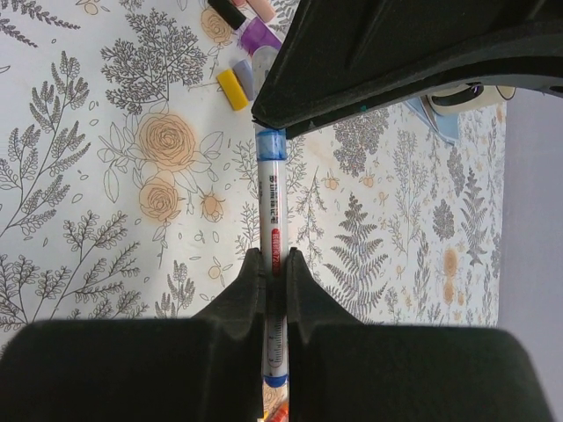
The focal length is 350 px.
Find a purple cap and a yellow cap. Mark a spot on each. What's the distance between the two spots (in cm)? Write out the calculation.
Purple cap: pixel (257, 35), depth ≈ 27.5 cm
Yellow cap: pixel (230, 83), depth ≈ 26.3 cm
Offset in the image plane ≈ 4.8 cm
Depth offset = 27.5 - 26.3 = 1.2 cm
Straight-line distance = sqrt(offset in the image plane^2 + depth offset^2) = sqrt(4.8^2 + 1.2^2) = 4.9 cm
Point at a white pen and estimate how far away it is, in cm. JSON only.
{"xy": [270, 141], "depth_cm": 12.8}
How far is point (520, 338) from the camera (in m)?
0.547
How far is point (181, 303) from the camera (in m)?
0.234
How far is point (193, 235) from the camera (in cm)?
24.3
